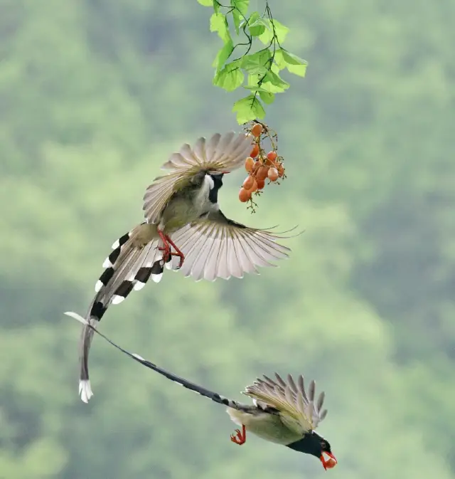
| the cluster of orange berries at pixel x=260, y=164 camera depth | 7.5 ft |
